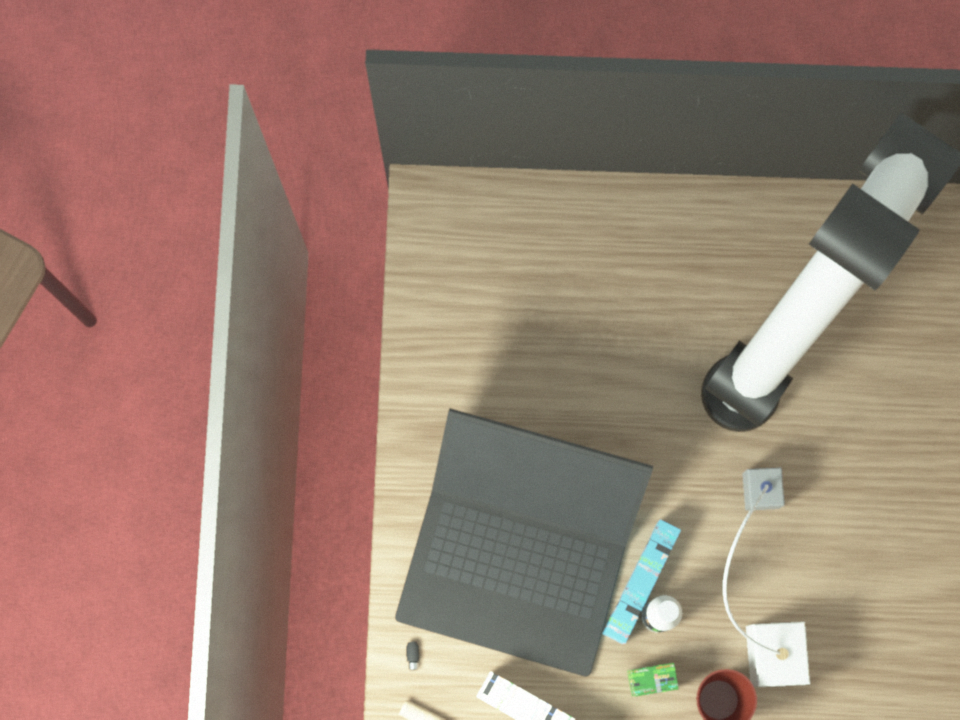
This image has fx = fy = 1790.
**Estimate, in the real 3D scene, the distance from the box located at (641, 581) to the spot at (529, 540). Answer in m. Just the number.**
0.2

**distance camera the plug located at (412, 656)
Answer in m. Just the number.**
2.7

**Now find how far the spot at (595, 580) is from the plug located at (412, 656). Answer in m. Just the number.**
0.3

